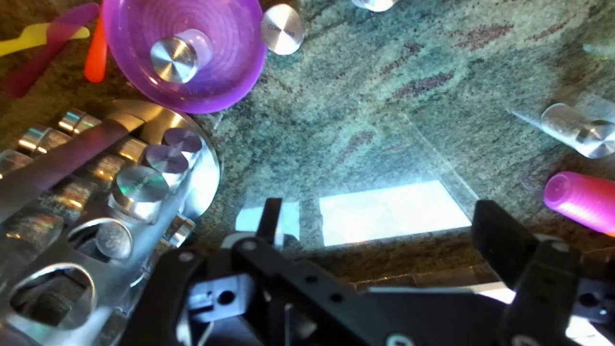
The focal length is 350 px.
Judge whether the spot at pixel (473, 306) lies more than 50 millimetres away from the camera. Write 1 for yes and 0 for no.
1
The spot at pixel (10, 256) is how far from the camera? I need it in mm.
242 millimetres.
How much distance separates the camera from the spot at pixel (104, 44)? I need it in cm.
42.7 centimetres.
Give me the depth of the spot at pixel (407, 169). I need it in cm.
52.2 centimetres.
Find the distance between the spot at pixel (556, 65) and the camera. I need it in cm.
45.9 centimetres.
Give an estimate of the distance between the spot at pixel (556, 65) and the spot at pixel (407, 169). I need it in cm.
23.1 centimetres.
